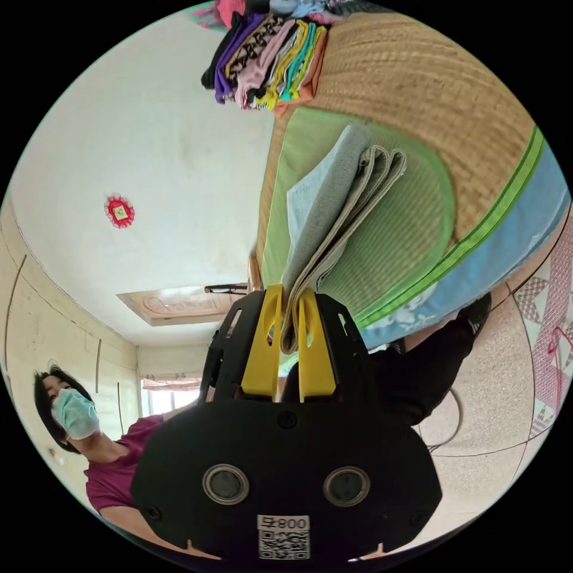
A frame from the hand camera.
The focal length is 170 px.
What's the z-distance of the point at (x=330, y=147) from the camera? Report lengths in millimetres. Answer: 355 millimetres
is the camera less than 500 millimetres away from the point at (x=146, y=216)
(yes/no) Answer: no
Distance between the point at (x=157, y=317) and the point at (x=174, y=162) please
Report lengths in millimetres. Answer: 3162 millimetres
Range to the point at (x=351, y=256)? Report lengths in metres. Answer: 0.356 metres
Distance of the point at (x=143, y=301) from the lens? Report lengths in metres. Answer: 2.263 metres
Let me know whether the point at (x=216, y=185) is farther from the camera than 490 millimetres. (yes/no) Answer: yes
